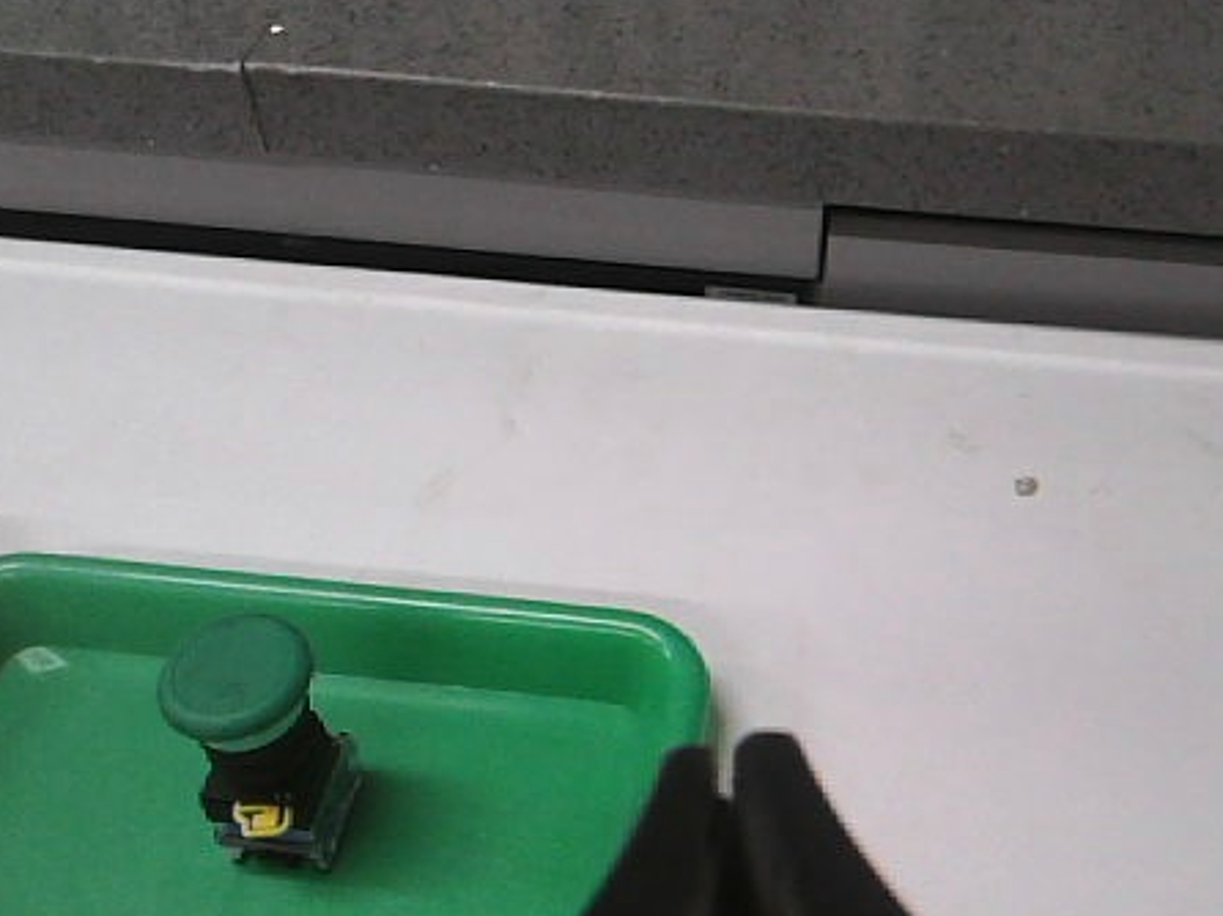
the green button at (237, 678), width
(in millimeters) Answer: 37
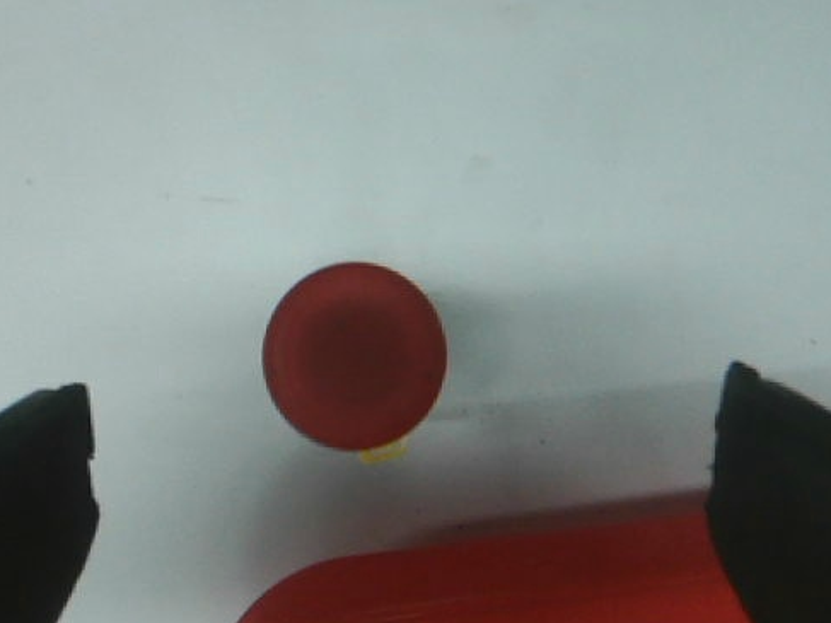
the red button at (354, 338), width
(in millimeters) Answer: 38
